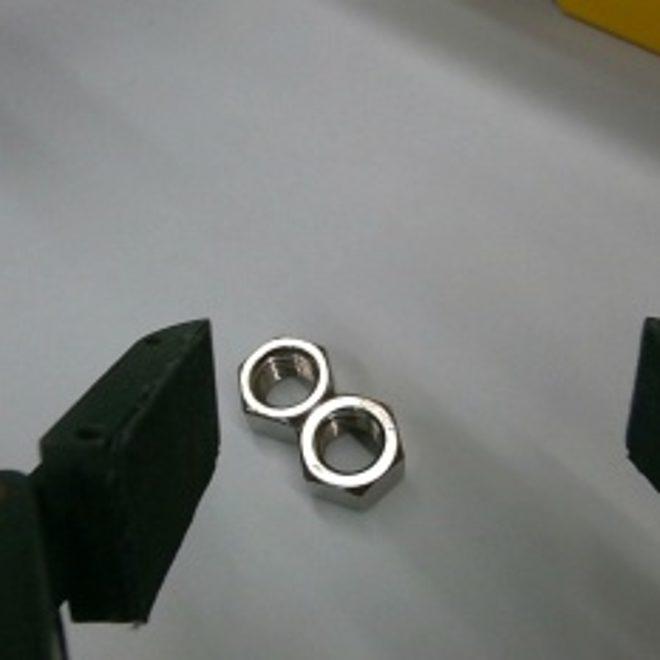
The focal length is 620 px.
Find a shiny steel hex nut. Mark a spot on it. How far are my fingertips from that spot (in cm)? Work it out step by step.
Where the fingertips would meet: at (418, 355), depth ≈ 11.2 cm
Shiny steel hex nut: at (290, 358), depth ≈ 14.2 cm
Ahead = object depth - fingertip depth = 14.2 - 11.2 = 3.0 cm
Right of the fingertips ≈ -2.7 cm
Down from the fingertips ≈ 0.2 cm
Straight-line distance = √(ahead² + right² + down²) = √(3.0² + (-2.7)² + 0.2²) = 4.0 cm
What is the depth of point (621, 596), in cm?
11.5
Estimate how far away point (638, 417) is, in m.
0.095
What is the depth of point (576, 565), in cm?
11.9
